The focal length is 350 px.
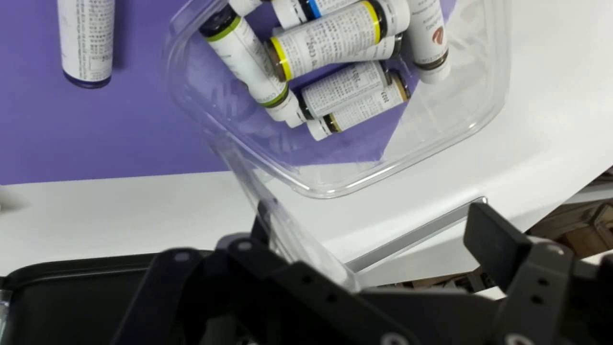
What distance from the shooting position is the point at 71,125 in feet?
0.835

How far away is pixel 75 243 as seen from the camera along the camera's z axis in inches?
15.43

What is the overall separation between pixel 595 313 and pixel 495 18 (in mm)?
209

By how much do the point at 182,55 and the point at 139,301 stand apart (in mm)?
176

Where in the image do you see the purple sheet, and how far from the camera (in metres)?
(119, 139), 0.275 metres

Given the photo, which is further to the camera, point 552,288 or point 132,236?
point 132,236

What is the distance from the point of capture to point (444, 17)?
0.779 feet

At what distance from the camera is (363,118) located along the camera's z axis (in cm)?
26.5

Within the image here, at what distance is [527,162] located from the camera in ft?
1.387

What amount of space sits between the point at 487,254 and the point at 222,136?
21.5 cm

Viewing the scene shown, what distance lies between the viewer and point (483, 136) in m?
0.363

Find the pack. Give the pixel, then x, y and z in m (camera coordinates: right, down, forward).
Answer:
(330, 180), at (0.023, 0.006, 0.374)

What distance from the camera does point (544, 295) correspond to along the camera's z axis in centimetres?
8.8

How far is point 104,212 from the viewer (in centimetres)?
35.1

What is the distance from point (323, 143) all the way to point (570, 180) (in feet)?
1.278

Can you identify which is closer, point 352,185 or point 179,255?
point 179,255

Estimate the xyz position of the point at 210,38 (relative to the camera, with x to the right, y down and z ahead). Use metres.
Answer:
(-0.052, -0.073, 0.188)

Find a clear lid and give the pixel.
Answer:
(306,251)

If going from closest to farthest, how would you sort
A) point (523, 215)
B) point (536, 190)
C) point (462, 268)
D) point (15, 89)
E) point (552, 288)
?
point (552, 288) → point (15, 89) → point (536, 190) → point (523, 215) → point (462, 268)

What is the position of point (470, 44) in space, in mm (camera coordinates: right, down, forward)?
(120, -97, 262)
